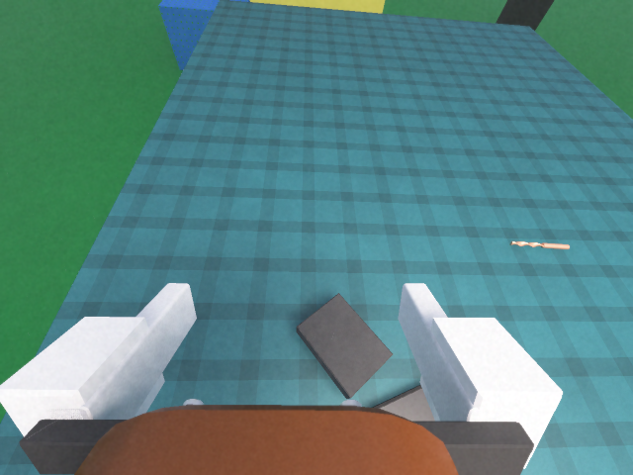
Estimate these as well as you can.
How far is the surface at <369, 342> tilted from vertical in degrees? 90 deg
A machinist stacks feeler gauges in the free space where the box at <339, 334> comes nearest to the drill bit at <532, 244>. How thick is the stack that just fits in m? 0.19 m
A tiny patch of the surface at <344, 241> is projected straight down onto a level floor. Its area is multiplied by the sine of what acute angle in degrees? 90 deg
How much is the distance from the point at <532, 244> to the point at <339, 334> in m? 0.23 m
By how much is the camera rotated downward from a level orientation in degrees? 57 deg
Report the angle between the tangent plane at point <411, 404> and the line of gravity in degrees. 90 deg
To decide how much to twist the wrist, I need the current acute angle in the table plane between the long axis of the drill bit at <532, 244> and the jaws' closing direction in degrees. 2 deg
